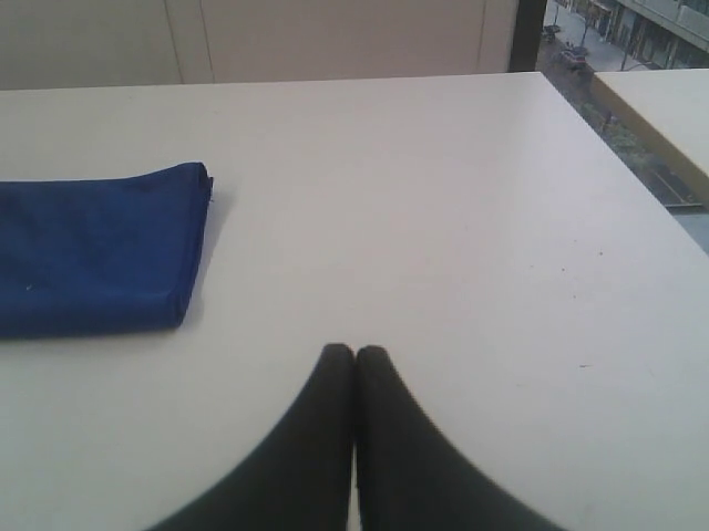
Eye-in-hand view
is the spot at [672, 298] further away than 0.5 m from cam no
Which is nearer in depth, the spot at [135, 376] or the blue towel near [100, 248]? the spot at [135, 376]
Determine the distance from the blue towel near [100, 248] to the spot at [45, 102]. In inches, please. 14.9 in
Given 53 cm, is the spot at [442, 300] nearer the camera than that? yes
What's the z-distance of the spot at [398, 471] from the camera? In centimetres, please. 7.1 cm
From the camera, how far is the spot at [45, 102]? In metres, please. 0.681 m
